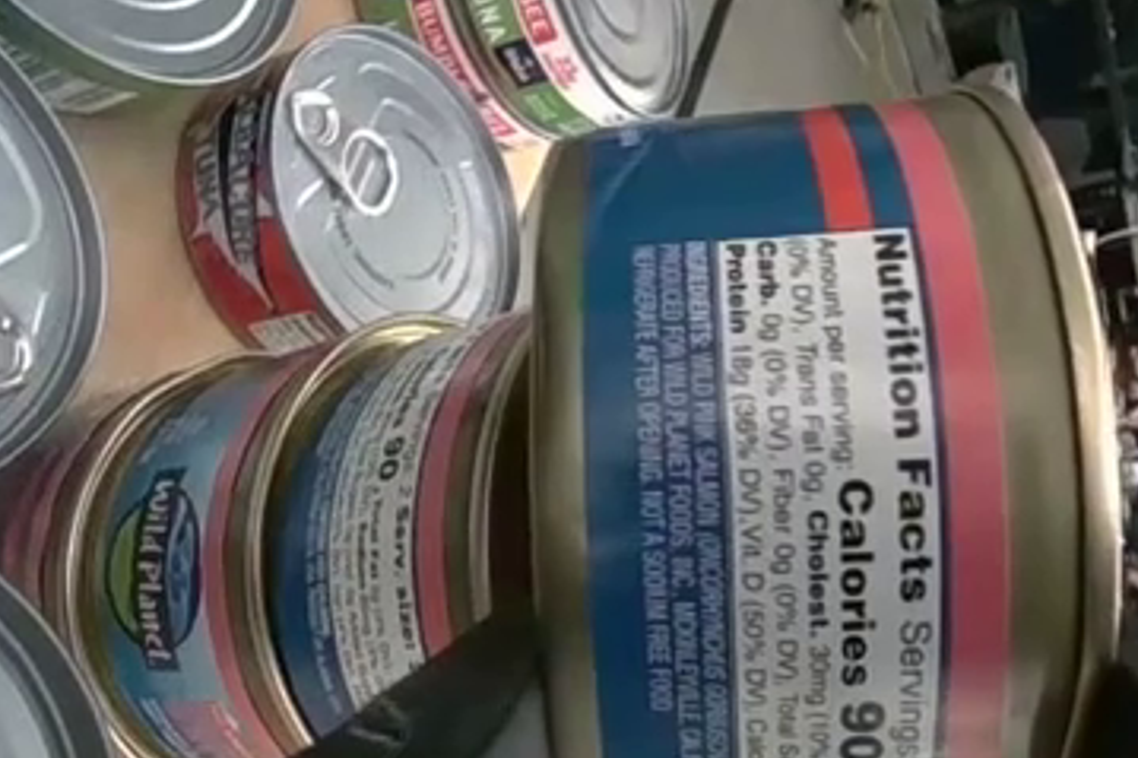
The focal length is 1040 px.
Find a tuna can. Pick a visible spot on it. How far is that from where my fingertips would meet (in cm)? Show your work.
Where the fingertips would meet: at (818, 621), depth ~ 10.9 cm
Tuna can: at (825, 420), depth ~ 8.2 cm
Forward = object depth - fingertip depth = 8.2 - 10.9 = -2.7 cm
Right of the fingertips ~ -0.2 cm
Down from the fingertips ~ -2.0 cm
Distance = sqrt(forward**2 + right**2 + down**2) = sqrt((-2.7)**2 + (-0.2)**2 + (-2.0)**2) = 3.4 cm
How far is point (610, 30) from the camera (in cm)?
28.8
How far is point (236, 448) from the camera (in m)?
0.15
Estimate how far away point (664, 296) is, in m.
0.09
